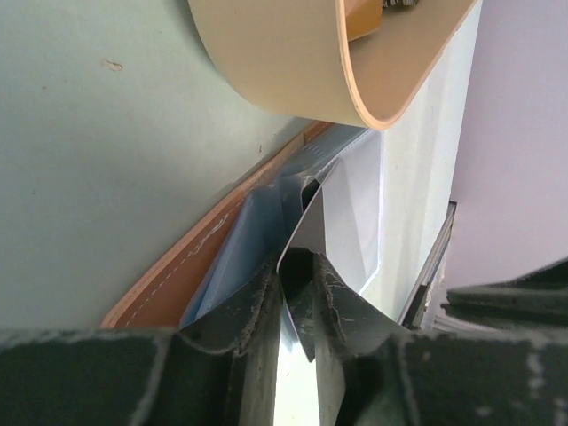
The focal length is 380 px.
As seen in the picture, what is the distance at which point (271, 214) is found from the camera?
132 mm

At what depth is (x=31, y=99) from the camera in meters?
0.069

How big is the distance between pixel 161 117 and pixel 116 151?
1.4 cm

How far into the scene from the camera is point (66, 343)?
0.034 metres

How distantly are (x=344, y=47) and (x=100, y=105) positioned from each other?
51mm

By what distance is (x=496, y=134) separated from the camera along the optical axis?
1.893 ft

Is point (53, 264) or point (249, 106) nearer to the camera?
point (53, 264)

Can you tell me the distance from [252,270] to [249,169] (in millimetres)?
34

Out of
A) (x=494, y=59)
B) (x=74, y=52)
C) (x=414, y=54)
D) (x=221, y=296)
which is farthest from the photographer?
(x=494, y=59)

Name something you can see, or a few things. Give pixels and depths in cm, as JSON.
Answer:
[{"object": "beige tray", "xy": [276, 53], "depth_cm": 8.1}, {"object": "card", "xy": [311, 223], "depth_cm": 13.9}]

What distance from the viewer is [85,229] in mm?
83

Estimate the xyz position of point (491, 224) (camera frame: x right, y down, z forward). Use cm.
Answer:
(36.5, 2.1, 65.4)

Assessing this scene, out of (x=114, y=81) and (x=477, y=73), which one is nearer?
(x=114, y=81)

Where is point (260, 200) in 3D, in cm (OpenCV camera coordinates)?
(-0.8, -0.4, 12.8)

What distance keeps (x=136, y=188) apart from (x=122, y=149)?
0.033ft

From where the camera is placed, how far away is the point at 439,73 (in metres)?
0.337

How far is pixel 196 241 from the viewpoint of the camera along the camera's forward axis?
112 mm

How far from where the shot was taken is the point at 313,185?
5.25 inches
